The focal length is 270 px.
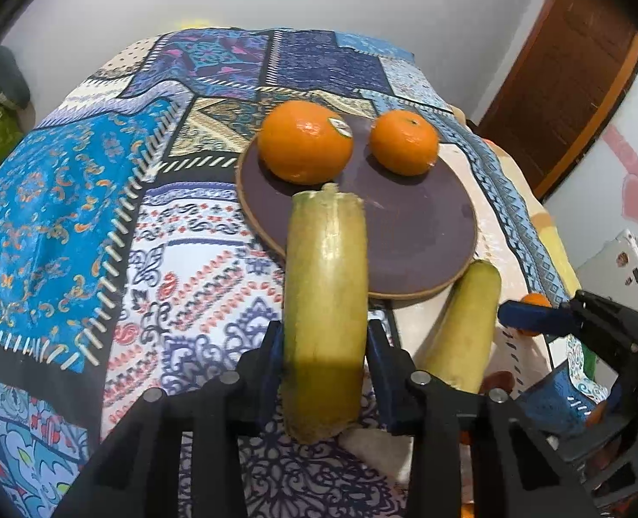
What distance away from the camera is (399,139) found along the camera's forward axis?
19.0cm

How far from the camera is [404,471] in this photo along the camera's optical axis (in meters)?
0.071

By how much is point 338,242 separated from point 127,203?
154mm

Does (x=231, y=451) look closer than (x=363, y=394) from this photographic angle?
Yes

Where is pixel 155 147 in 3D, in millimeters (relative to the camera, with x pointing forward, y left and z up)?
(181, 141, 96)

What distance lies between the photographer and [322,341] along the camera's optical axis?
0.317 ft

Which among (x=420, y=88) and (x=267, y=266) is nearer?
(x=267, y=266)

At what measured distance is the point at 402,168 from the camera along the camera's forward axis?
0.670ft

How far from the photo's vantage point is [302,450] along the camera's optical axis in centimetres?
10.3

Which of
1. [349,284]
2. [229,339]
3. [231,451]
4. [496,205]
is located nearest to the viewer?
[231,451]

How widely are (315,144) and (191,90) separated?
0.691 feet

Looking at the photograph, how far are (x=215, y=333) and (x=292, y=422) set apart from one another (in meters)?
0.061

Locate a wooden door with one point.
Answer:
(562,91)

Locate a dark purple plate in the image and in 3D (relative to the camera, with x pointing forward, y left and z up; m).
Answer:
[412, 233], at (0.189, -0.070, 0.019)

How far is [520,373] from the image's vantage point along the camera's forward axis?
145 millimetres

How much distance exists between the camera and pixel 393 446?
0.082 m

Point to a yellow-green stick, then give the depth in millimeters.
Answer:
(326,284), 102 millimeters

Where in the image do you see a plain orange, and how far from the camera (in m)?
[405,143], 0.190 m

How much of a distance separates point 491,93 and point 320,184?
89.21 inches

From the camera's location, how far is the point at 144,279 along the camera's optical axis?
133 millimetres

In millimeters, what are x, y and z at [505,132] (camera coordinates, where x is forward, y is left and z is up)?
(1483, -1428, 977)
